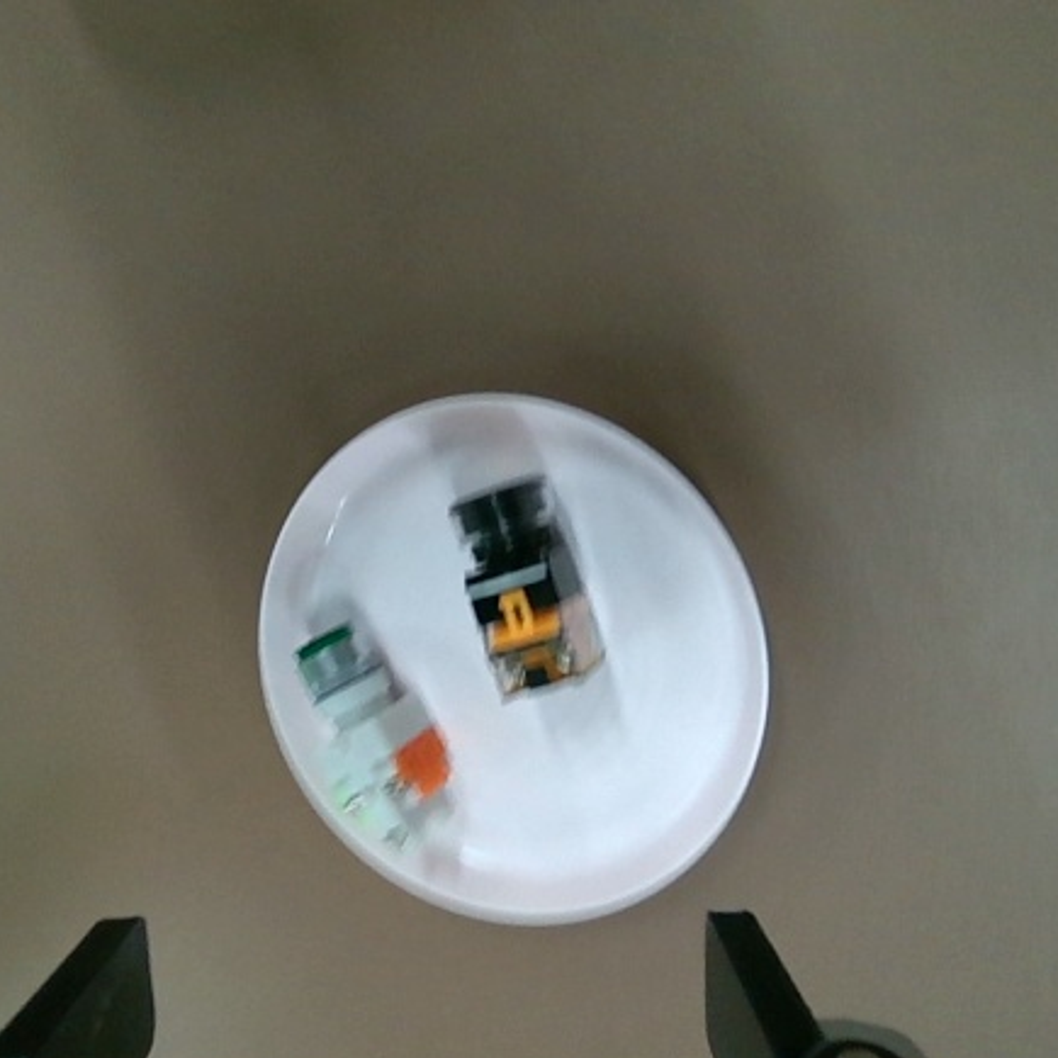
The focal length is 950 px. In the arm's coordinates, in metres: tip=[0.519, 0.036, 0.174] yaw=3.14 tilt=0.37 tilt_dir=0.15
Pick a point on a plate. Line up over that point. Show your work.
Plate: at (594, 784)
Going straight down, the gripper lands at: (631, 682)
Offset right in the image ~ -0.012 m
Offset up in the image ~ -0.038 m
Image right, in the arm's axes = (cos(yaw), sin(yaw)) = (cos(3.14), sin(3.14)) = (-1.000, 0.002)
Image up, in the arm's axes = (-sin(yaw), cos(yaw)) = (-0.002, -1.000)
Move = offset right * image right + offset up * image up = -0.012 * (-1.000, 0.002) + (-0.038) * (-0.002, -1.000) = (0.012, 0.038) m
Target = tip + move = (0.519, 0.036) + (0.012, 0.038) = (0.531, 0.074) m
Length of the move = sqrt(0.012**2 + 0.038**2) = 0.040 m
Lined up before the move (within 0.02 m)? 0.040 >= 0.02, so no
